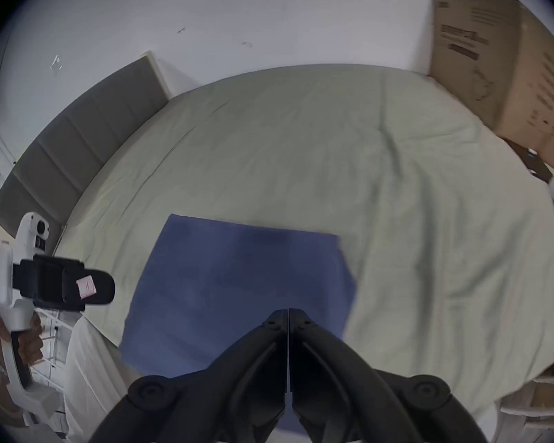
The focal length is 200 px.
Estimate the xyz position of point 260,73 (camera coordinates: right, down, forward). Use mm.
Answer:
(-84, -700, 759)

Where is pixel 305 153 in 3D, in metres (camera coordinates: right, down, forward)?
(0.046, -0.116, 0.315)

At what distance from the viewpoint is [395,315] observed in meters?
0.15

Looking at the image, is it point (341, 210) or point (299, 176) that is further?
point (299, 176)

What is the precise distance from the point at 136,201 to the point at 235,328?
363 millimetres

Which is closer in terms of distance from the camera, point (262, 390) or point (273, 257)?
point (262, 390)

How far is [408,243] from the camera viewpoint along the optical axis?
0.19m

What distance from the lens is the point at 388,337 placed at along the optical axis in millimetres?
142

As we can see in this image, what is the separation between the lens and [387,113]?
361mm

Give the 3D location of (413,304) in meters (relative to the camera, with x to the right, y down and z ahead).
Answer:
(0.137, 0.082, 0.152)

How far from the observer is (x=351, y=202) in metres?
0.24

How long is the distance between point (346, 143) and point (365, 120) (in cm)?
10.8

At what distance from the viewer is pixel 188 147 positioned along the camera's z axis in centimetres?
42.7

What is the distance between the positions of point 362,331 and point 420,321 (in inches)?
2.44

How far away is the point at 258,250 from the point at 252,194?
0.363 feet

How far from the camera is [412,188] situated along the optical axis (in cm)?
23.1

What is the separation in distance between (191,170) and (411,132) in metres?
0.45

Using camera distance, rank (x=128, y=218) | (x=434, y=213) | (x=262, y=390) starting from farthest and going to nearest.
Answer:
(x=128, y=218) → (x=434, y=213) → (x=262, y=390)

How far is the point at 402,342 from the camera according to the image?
0.14 meters

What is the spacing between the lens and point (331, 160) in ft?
0.96

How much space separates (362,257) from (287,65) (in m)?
1.03

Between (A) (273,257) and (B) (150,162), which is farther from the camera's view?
(B) (150,162)

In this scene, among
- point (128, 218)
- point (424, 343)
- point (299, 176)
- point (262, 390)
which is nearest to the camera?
point (262, 390)
